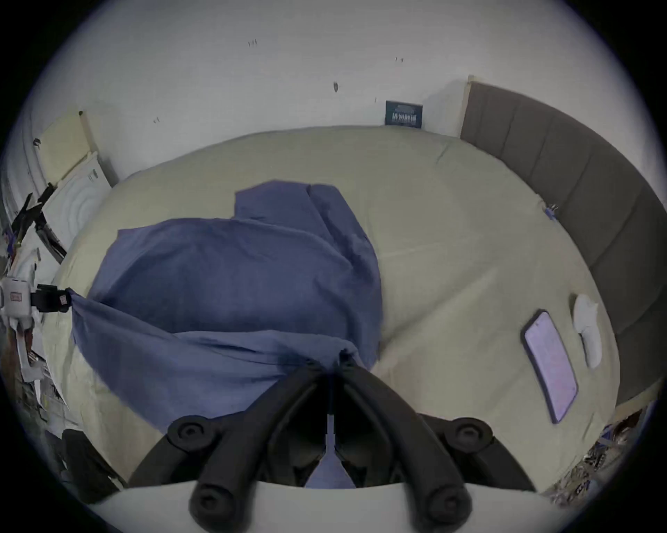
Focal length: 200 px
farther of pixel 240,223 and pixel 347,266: Pixel 240,223
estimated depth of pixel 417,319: 7 inches
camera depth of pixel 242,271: 8 inches
